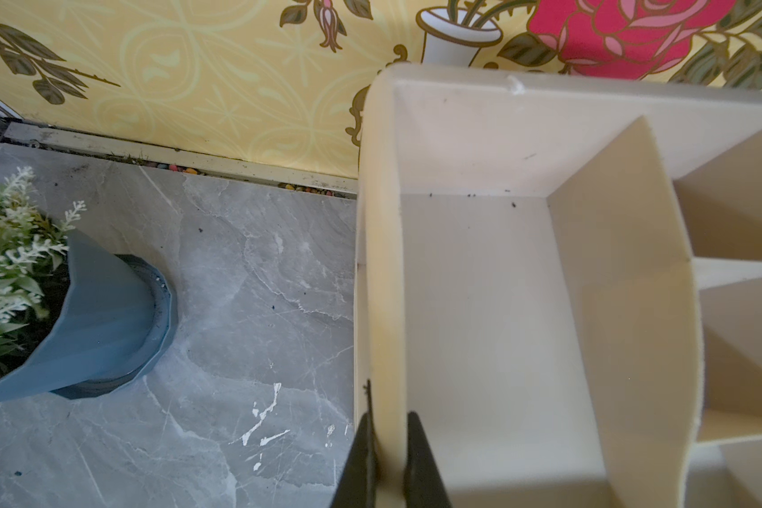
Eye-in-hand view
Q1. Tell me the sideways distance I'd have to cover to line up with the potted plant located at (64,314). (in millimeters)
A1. Close to 212 millimeters left.

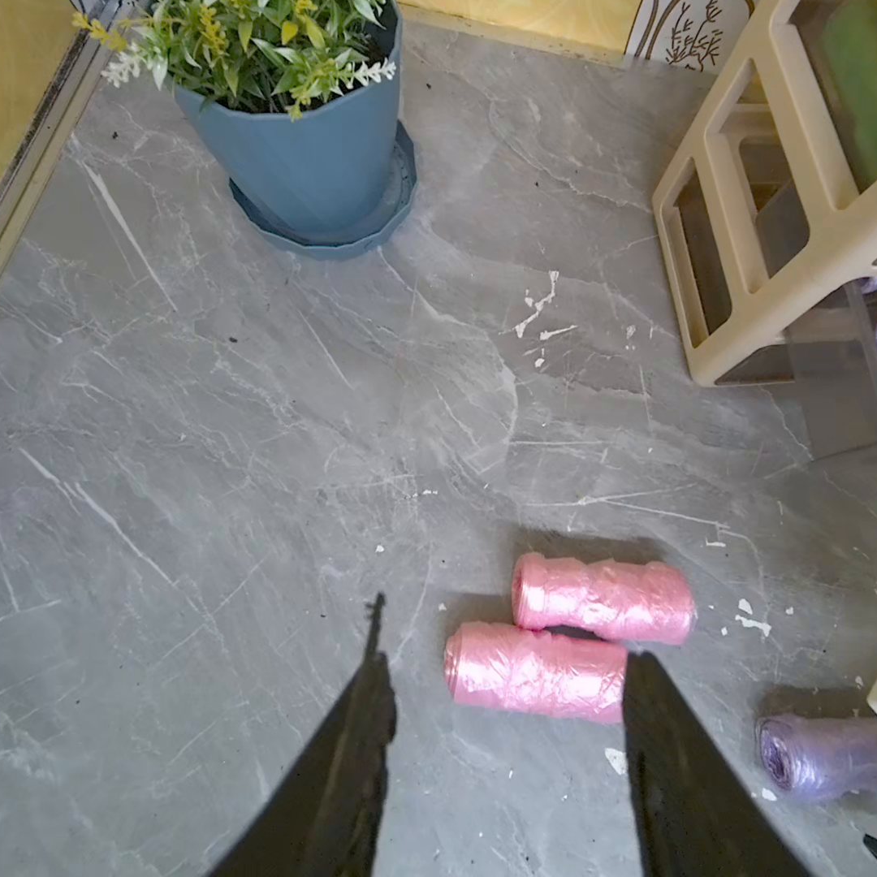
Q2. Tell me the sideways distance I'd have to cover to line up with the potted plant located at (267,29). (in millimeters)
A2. Close to 110 millimeters left.

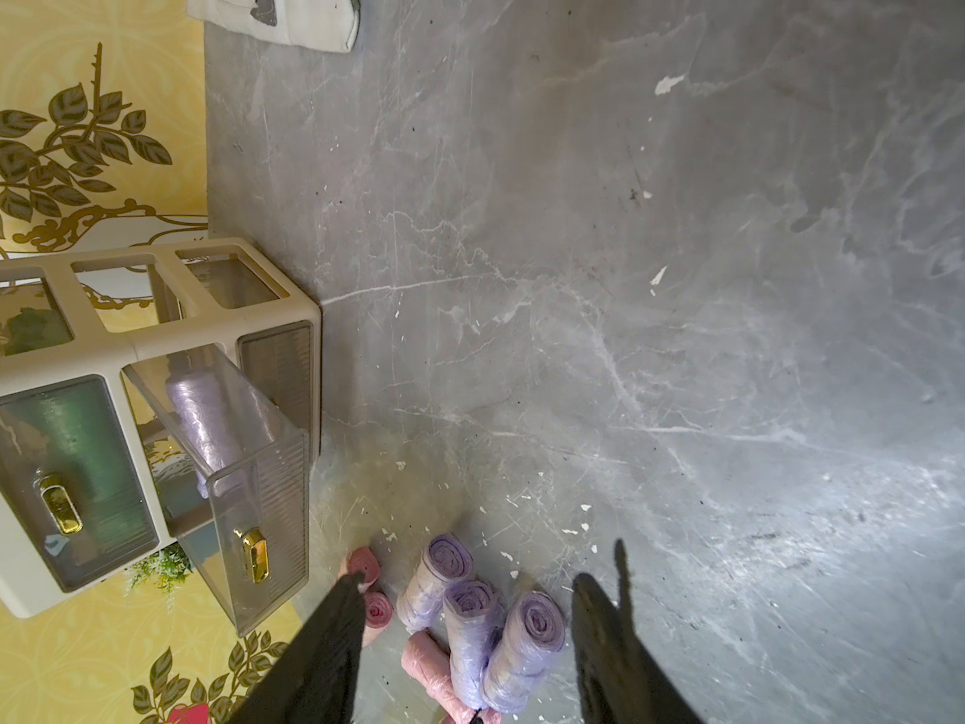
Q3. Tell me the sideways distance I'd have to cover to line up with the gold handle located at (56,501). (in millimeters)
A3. Close to 282 millimeters left.

